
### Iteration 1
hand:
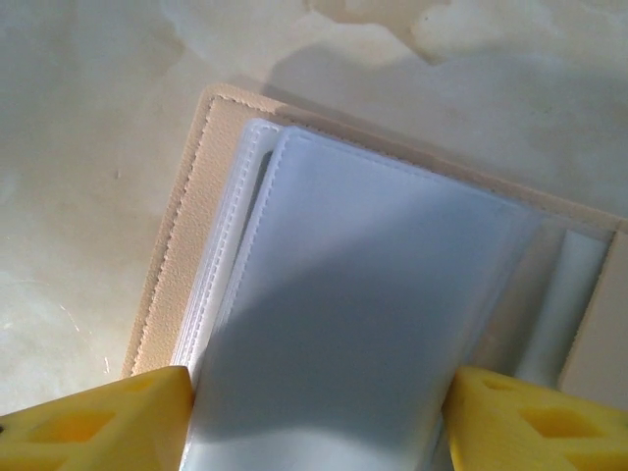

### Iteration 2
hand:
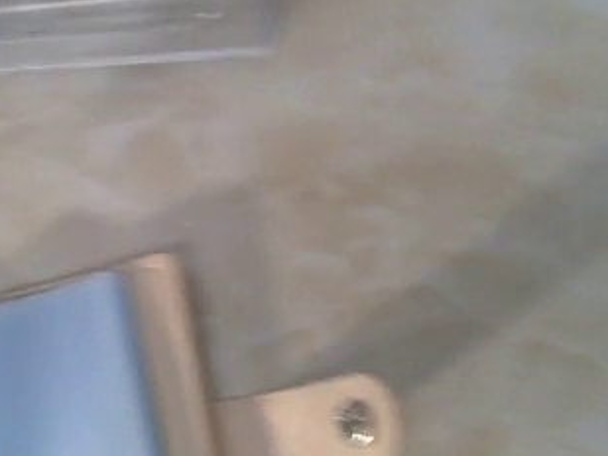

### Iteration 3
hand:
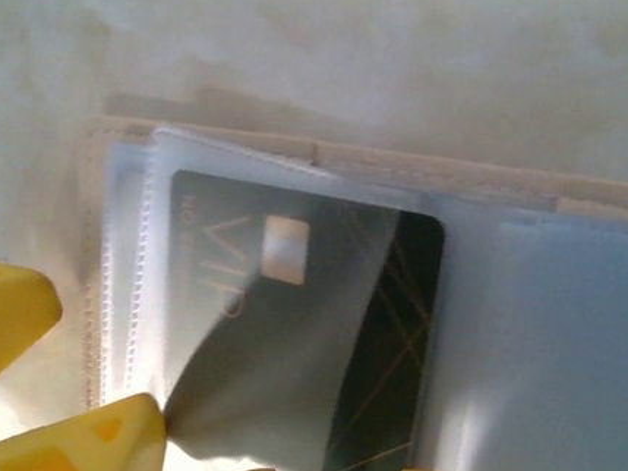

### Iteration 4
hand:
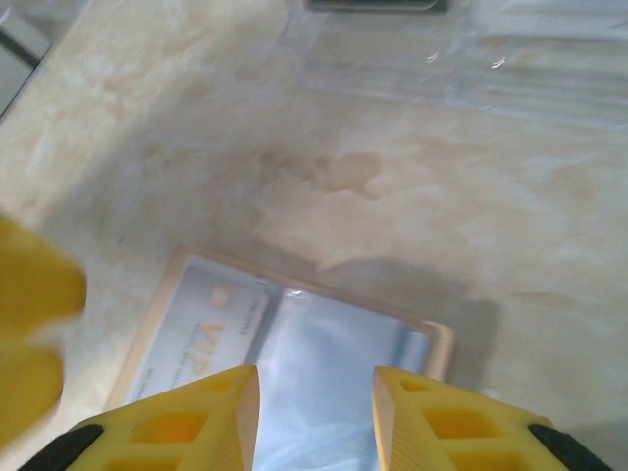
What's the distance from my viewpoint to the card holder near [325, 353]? 7.1 inches
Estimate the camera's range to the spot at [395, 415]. 2.8 inches
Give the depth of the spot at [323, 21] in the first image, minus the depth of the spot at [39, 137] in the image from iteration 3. -2.3 inches
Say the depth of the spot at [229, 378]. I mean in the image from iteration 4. 3.2 inches
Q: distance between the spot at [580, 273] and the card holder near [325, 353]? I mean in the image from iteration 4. 4.5 inches
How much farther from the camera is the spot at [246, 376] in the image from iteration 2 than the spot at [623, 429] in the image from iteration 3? 4.9 inches
